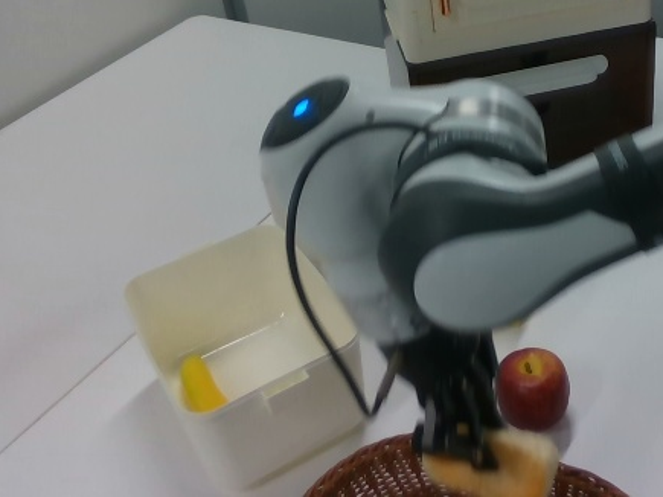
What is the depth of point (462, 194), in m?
0.496
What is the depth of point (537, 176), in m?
0.543
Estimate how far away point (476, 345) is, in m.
0.685
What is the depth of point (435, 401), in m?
0.682
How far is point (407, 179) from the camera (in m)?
0.538
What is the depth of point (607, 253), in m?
0.502
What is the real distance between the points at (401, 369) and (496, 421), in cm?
13.8
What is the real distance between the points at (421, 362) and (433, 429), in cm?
5.6
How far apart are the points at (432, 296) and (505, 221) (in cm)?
5.8
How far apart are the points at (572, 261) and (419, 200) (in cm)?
8.9
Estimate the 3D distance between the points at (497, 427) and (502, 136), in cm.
33.3
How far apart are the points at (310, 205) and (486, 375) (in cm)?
24.9
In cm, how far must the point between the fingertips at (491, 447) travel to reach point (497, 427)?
1.7
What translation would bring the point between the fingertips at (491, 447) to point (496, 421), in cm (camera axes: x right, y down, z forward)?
0.4, -2.2, -0.2
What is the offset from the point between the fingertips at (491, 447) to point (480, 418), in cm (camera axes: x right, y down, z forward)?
-0.9, -2.4, 0.2
